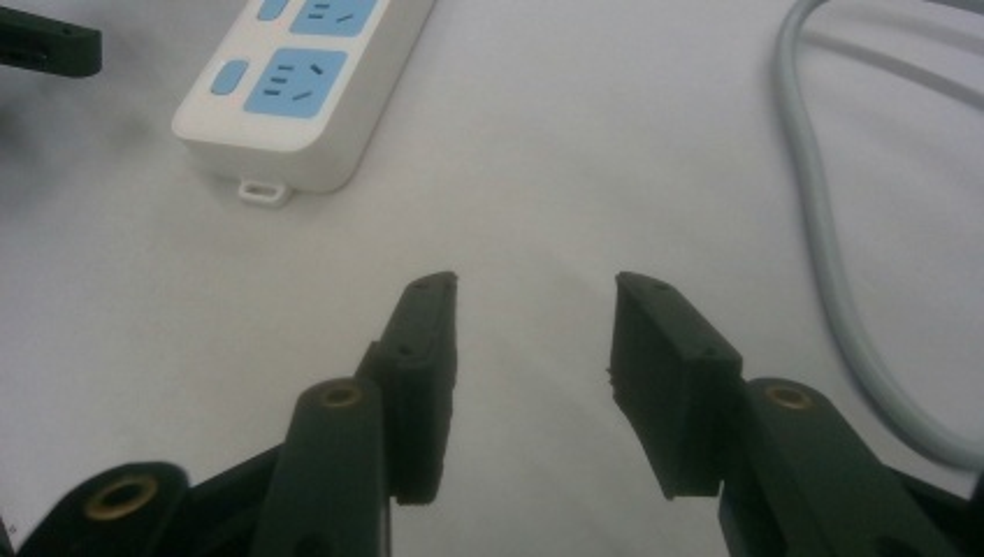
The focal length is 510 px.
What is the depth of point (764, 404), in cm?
6.7
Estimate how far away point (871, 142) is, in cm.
17.5
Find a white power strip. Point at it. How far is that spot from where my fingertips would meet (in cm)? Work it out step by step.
Where the fingertips would meet: at (531, 307), depth ≈ 11.2 cm
White power strip: at (284, 100), depth ≈ 19.2 cm
Ahead = object depth − fingertip depth = 19.2 − 11.2 = 8.0 cm
Right of the fingertips ≈ -8.8 cm
Down from the fingertips ≈ -7.4 cm
Distance = √(ahead² + right² + down²) = √(8.0² + (-8.8)² + (-7.4)²) = 14.0 cm
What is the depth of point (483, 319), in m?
0.172
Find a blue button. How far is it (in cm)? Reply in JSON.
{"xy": [230, 75], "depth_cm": 20.3}
